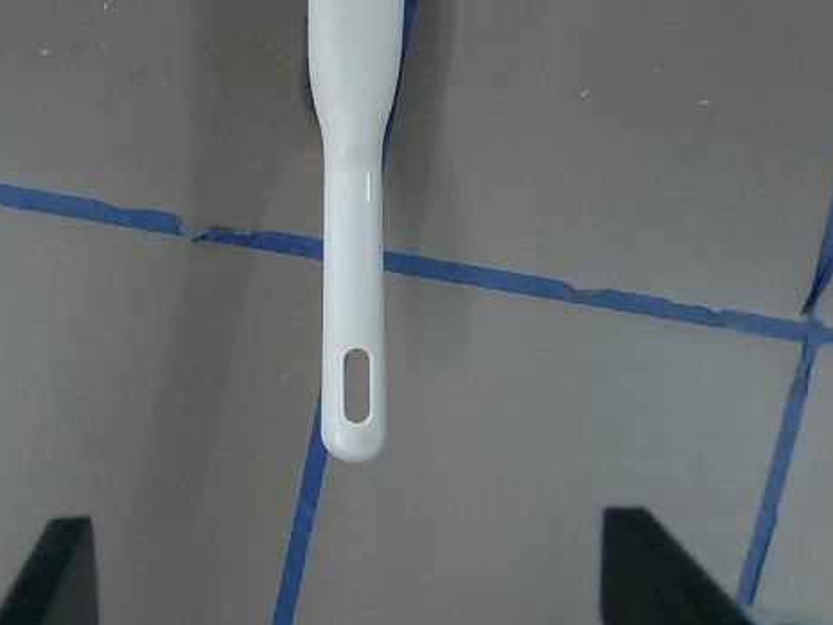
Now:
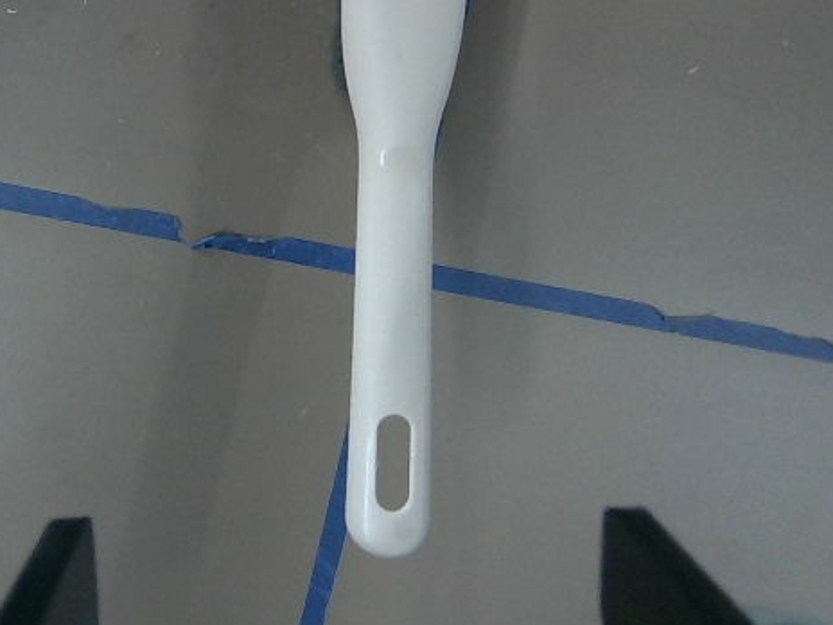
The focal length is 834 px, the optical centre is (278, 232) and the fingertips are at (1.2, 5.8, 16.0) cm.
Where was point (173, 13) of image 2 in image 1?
[174, 48]
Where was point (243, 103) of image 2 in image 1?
[230, 123]
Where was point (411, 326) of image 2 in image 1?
[368, 285]
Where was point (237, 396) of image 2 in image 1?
[228, 366]
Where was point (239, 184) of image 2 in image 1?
[228, 185]
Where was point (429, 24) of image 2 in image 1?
[379, 47]
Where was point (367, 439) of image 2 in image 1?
[336, 368]
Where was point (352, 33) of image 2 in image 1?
[317, 59]
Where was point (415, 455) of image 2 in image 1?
[374, 379]
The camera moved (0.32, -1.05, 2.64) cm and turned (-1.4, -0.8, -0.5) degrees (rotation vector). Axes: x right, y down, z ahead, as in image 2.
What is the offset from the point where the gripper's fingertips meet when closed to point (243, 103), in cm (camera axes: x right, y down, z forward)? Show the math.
Match in image 1: (230, 123)
Lens distortion: small
Corrected for the turn = (230, 123) rotated by (1.4, 0.8, 0.5) degrees = (243, 102)
Disparity in y = 102 − 103 = -1 px, too small to triangulate
Depth ≈ 30.7 cm
Right of the camera = (x − centre x) × depth ÷ focal length = (243 − 278) × 30.7 ÷ 834 = -1.3 cm
Down from the camera = (y − centre y) × depth ÷ focal length = (103 − 232) × 30.7 ÷ 834 = -4.7 cm
From the fingertips = (right, down, depth) − fingertips = (-1.3, -4.7, 30.7) − (1.2, 5.8, 16.0) = (-2.5, -10.5, 14.7) cm
Would the fingertips close on that exact spot? no
